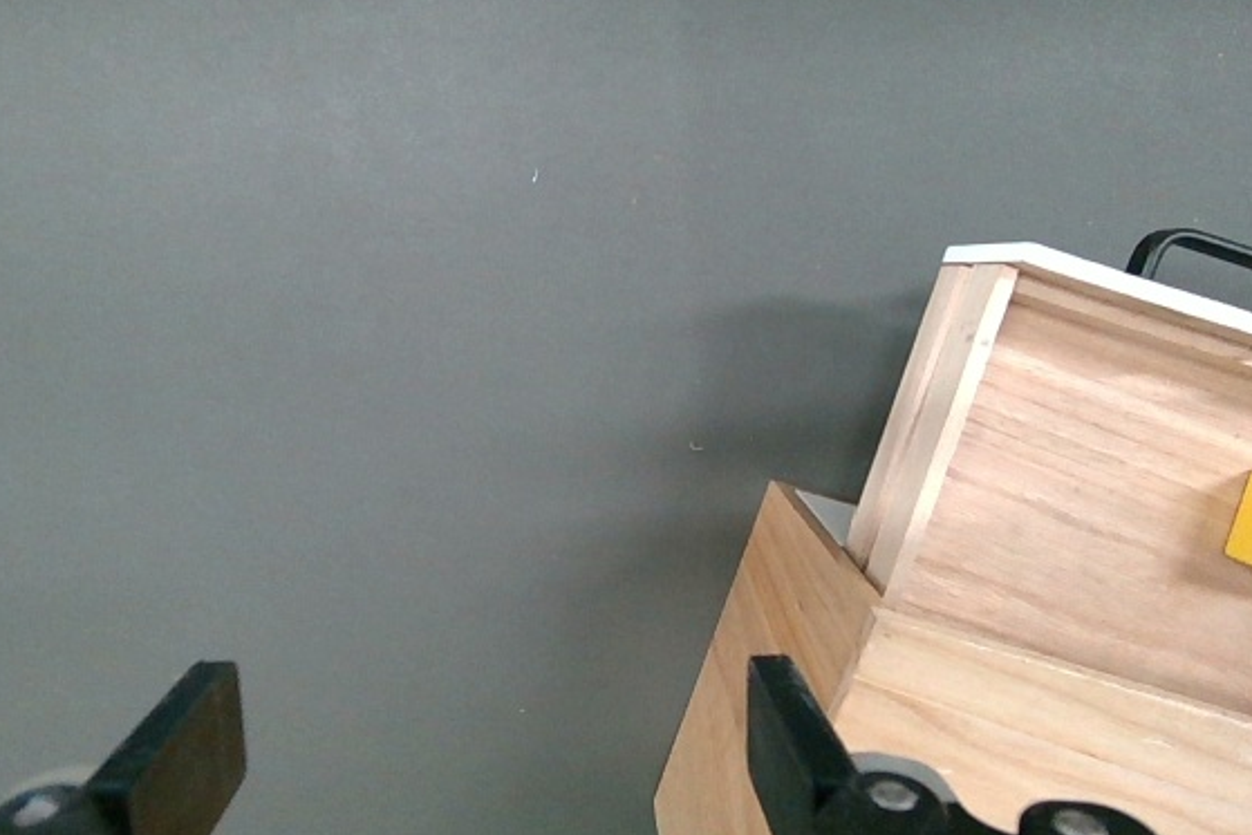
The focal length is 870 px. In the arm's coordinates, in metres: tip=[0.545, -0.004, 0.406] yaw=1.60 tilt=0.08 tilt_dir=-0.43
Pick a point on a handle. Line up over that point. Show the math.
Handle: pixel (1215, 245)
Going straight down, the gripper lands at: (559, 382)
Offset right in the image ≈ 0.316 m
Offset up in the image ≈ 0.084 m
Image right, in the arm's axes = (cos(yaw), sin(yaw)) = (cos(1.60), sin(1.60)) = (-0.029, 1.000)
Image up, in the arm's axes = (-sin(yaw), cos(yaw)) = (-1.000, -0.029)
Move = offset right × image right + offset up × image up = 0.316 × (-0.029, 1.000) + 0.084 × (-1.000, -0.029) = (-0.093, 0.314) m
New position = tip + move = (0.545, -0.004) + (-0.093, 0.314) = (0.452, 0.310) m
Length of the move = √((-0.093)² + 0.314²) = 0.327 m
Lined up already (within 0.02 m)? 0.327 ≥ 0.02, so no
